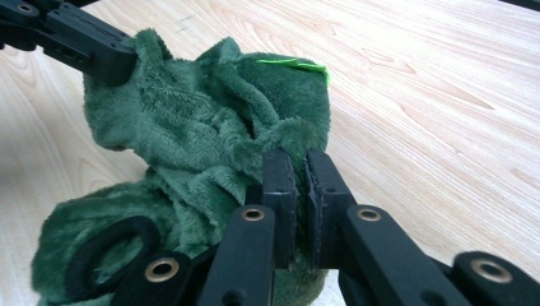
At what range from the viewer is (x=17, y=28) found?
12.4 cm

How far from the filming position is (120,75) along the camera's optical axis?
13.9 cm

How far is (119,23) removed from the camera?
357 millimetres

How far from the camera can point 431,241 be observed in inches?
6.70

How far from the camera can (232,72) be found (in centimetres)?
13.9

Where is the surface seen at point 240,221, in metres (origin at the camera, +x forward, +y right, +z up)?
(0.068, -0.007, -0.017)

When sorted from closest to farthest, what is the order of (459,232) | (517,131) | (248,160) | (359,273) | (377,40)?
(359,273), (248,160), (459,232), (517,131), (377,40)

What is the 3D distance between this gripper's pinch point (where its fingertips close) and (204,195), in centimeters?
3.8

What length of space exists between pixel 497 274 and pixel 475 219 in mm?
152

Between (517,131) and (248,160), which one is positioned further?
(517,131)

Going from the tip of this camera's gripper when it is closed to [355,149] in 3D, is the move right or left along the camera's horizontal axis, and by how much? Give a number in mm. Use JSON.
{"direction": "right", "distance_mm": 59}

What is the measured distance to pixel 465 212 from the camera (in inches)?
7.08

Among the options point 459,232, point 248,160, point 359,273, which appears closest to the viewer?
point 359,273

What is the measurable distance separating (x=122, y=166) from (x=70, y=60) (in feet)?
0.343

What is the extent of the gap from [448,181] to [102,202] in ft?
0.759

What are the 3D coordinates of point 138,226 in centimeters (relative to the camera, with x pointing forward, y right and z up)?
(15.4, -7.3, -4.0)

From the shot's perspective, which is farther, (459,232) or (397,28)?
(397,28)

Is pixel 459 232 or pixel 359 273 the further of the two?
pixel 459 232

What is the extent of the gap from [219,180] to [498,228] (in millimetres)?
178

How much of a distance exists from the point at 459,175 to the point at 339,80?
0.128m

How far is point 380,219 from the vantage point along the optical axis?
0.225ft

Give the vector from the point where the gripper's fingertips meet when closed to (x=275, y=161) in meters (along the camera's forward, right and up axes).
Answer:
(-0.017, -0.007, 0.006)

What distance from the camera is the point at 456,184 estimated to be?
19.2 centimetres

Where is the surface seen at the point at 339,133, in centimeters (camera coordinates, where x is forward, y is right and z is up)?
(22.6, 5.8, 1.7)

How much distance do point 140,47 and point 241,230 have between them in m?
0.112

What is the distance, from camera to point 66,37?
0.132m

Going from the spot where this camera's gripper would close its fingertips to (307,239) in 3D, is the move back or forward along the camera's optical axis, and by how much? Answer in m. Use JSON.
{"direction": "back", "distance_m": 0.022}
